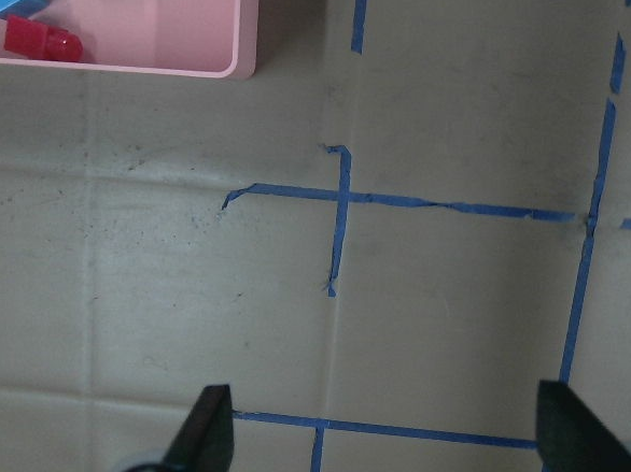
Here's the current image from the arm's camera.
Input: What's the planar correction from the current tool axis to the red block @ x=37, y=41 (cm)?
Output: left: 28.3, up: 17.8
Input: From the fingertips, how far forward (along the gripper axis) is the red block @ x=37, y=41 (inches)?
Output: 11.7
